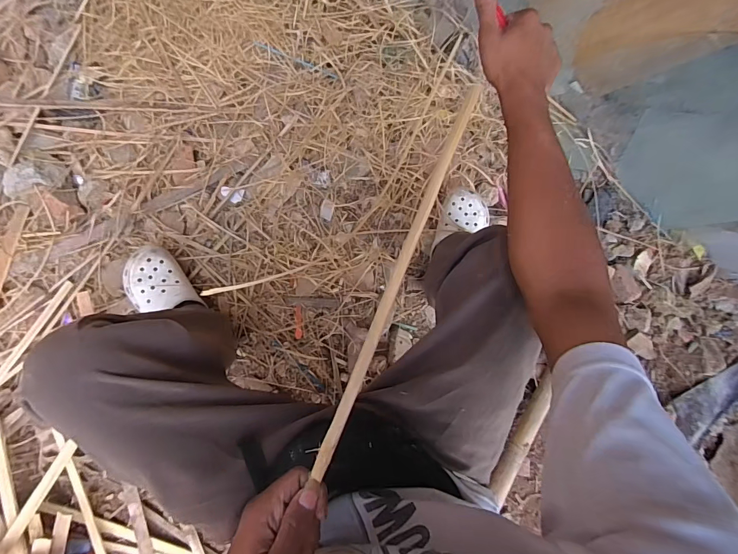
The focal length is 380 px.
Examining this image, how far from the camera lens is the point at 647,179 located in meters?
1.03

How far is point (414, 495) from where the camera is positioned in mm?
441

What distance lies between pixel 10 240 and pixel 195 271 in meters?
0.33

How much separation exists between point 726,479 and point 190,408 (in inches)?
49.58

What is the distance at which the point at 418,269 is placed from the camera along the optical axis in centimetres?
88.5

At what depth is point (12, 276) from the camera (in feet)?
2.39

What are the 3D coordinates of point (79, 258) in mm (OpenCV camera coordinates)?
(-581, -36, 759)

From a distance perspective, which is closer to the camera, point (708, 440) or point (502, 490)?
point (502, 490)

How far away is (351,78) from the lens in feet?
2.91

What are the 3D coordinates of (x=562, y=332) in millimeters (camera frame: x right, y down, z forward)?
(181, 52, 353)

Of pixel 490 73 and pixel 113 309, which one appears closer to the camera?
pixel 490 73

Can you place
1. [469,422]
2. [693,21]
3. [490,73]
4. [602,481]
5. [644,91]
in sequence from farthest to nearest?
[644,91], [693,21], [469,422], [490,73], [602,481]

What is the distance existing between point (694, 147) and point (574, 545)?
41.39 inches

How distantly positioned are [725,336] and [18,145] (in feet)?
5.51

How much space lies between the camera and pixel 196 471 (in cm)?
41.8

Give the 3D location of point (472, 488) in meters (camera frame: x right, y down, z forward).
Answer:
(0.137, 0.279, 0.499)

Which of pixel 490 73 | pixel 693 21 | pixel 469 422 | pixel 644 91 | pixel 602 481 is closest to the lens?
pixel 602 481

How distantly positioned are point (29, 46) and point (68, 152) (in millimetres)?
251

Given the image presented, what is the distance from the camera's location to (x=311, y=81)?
87.3cm

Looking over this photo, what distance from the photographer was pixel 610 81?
901 mm

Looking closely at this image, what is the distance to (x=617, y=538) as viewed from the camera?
0.22 m

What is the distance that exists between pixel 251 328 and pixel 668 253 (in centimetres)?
103.2

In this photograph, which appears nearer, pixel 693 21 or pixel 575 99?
pixel 693 21
